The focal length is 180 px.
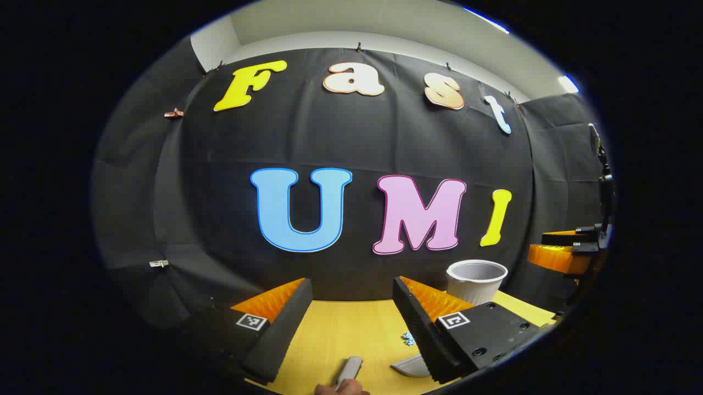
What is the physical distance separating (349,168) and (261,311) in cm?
50.8

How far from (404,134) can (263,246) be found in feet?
2.151

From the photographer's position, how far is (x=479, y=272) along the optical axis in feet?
1.728

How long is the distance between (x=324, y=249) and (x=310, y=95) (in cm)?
60.8

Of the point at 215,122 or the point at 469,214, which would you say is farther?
the point at 469,214

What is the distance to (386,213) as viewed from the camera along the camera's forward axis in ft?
1.895

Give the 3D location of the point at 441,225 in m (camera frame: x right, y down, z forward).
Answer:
(0.346, 0.102, 0.606)

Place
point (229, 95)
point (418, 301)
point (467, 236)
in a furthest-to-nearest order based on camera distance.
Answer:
point (467, 236), point (229, 95), point (418, 301)

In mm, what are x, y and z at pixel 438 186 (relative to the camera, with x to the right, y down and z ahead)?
(316, -67, 582)

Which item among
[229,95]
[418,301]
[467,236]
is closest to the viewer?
[418,301]

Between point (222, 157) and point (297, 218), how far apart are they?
0.374 metres

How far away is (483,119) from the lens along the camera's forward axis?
1.740ft

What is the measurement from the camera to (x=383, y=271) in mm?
610

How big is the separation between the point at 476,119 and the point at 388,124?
0.422 metres

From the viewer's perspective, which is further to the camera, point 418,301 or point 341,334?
point 341,334

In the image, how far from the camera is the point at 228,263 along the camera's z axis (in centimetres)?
52.9

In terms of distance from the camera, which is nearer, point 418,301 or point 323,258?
point 418,301

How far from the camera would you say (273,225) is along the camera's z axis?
528mm

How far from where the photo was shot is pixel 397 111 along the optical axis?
529 mm

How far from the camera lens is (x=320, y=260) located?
0.578 m

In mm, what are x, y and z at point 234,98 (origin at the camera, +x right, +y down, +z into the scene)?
(-452, -454, 446)

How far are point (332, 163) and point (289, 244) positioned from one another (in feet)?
1.077

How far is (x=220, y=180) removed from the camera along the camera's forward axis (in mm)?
484
